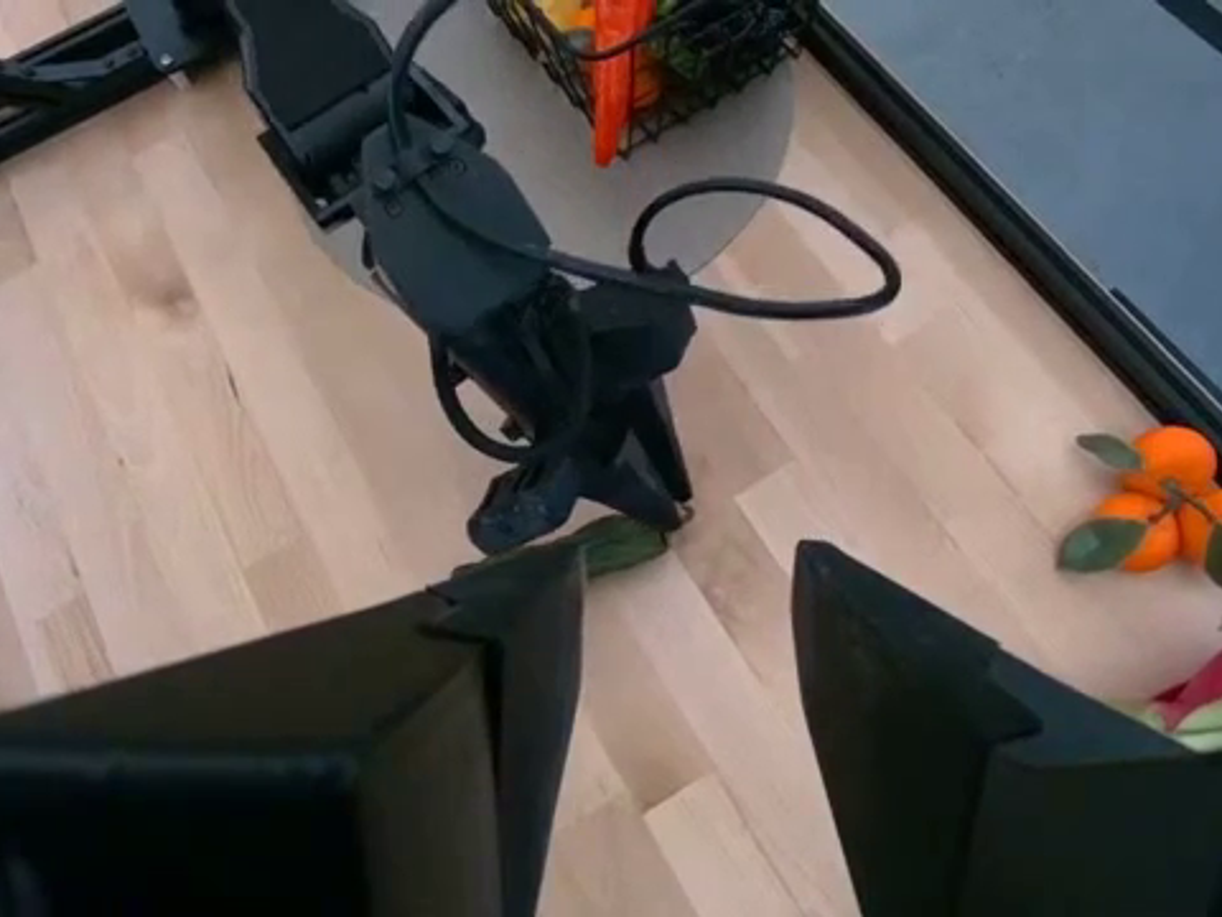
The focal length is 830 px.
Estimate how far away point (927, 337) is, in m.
0.520
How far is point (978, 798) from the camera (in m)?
0.061
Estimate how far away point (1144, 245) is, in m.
1.458
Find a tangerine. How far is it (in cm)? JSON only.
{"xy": [1141, 508], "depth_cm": 44.2}
